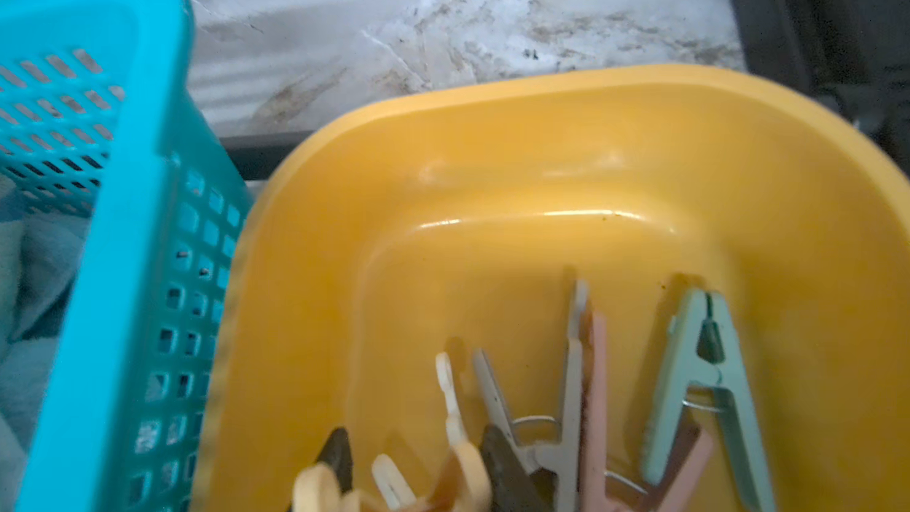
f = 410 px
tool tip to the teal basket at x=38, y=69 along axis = 8.5 cm
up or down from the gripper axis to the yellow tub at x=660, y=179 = up
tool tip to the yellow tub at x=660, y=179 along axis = 6.6 cm
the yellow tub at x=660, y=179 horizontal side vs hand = right
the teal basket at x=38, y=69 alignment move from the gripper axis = 13.2 cm left and 6.6 cm up
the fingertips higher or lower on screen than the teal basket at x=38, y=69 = lower
